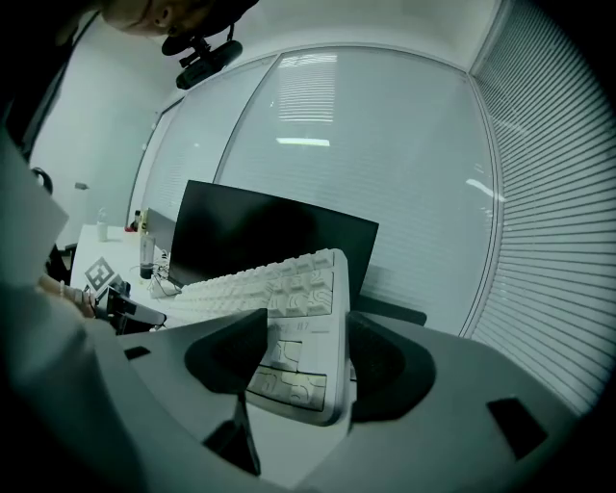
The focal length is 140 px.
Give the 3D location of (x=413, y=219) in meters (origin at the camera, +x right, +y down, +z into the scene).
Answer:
(0.365, -0.076, 0.436)

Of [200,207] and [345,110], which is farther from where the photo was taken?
[345,110]

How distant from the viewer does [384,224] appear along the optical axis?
467 mm

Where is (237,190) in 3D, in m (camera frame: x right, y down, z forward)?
(-0.207, -0.149, 0.389)

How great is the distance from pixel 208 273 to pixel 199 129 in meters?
1.14

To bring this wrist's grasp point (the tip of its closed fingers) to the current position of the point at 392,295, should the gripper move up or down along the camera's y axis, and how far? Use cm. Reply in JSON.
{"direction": "down", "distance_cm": 13.6}

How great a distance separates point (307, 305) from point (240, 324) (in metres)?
0.05

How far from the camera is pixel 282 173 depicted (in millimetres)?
577

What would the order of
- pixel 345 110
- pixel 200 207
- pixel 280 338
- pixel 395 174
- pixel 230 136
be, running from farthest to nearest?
pixel 230 136
pixel 345 110
pixel 395 174
pixel 200 207
pixel 280 338

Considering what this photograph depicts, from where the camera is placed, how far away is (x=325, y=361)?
0.228 ft

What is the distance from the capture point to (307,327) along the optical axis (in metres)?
0.09

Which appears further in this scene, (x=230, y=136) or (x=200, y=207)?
(x=230, y=136)

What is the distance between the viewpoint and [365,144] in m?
0.48

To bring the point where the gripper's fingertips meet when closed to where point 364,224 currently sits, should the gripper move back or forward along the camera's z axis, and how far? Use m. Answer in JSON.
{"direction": "forward", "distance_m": 0.255}

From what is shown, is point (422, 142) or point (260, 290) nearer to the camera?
point (260, 290)

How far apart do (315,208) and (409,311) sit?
431 millimetres

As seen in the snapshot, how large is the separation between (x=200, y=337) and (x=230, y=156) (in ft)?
2.92

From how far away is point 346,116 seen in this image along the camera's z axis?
0.51m

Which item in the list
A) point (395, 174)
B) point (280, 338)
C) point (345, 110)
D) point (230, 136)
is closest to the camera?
point (280, 338)

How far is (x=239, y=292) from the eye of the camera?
12.9 centimetres

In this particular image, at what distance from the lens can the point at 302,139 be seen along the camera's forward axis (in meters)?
0.56

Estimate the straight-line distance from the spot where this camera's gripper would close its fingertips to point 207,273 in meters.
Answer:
0.42

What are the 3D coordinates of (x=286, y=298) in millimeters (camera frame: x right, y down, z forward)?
(-17, 45, 109)

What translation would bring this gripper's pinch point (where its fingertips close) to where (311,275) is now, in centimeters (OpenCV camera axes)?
(1.0, -2.5, 0.6)

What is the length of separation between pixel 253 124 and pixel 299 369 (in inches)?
38.26

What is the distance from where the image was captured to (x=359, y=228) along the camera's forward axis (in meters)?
0.36

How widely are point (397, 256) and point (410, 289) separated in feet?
0.41
